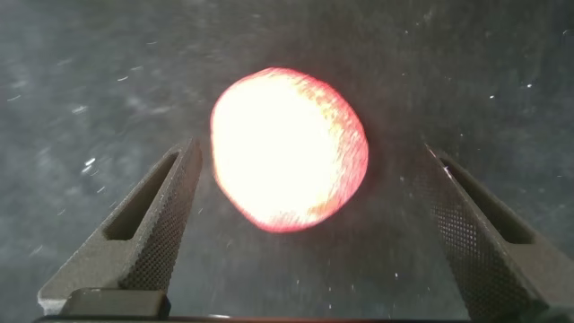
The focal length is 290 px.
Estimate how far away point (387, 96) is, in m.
0.153
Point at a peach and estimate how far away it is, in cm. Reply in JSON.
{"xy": [289, 147], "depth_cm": 10.2}
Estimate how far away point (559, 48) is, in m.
0.139
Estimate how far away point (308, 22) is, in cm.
14.1
